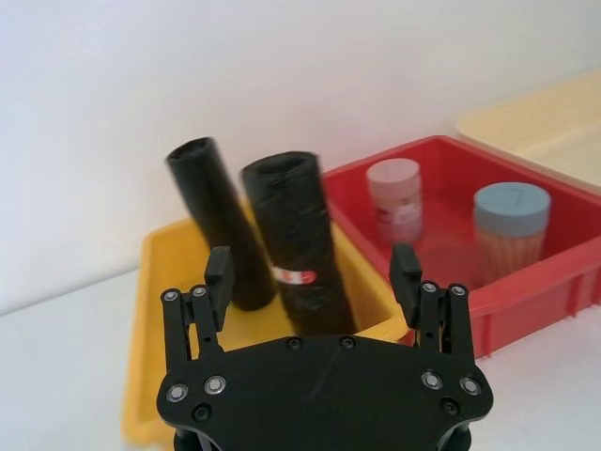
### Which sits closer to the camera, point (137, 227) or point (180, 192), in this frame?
point (180, 192)

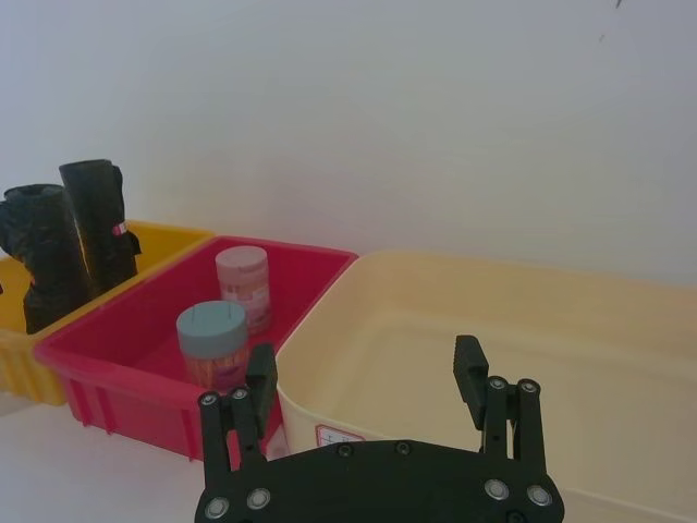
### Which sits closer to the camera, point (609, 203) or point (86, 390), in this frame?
point (86, 390)

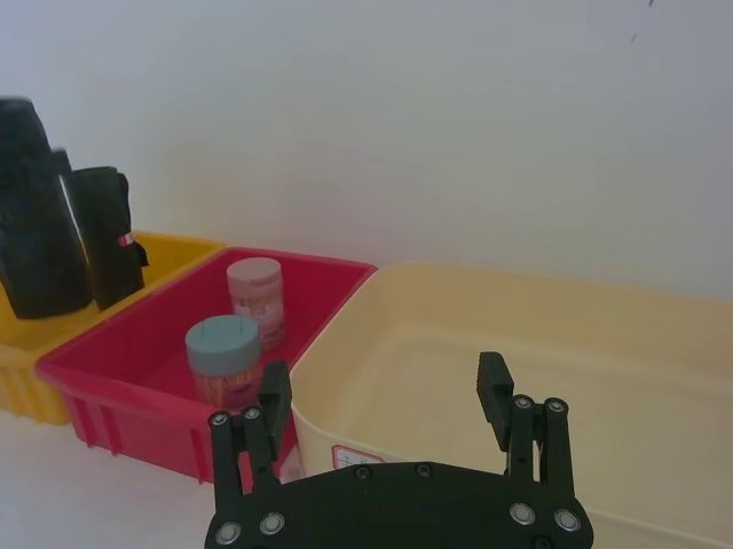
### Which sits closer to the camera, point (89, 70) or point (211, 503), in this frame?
point (211, 503)

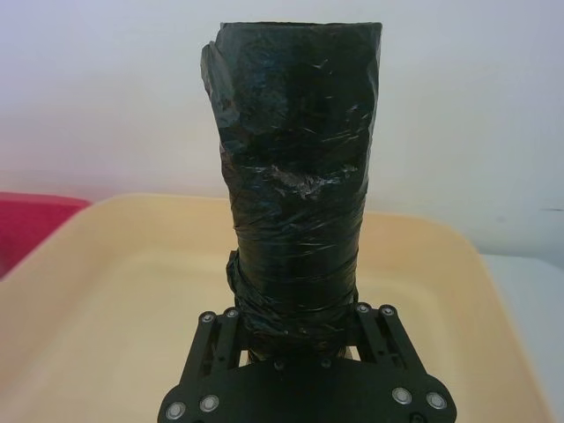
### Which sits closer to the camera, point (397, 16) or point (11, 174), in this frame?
point (397, 16)

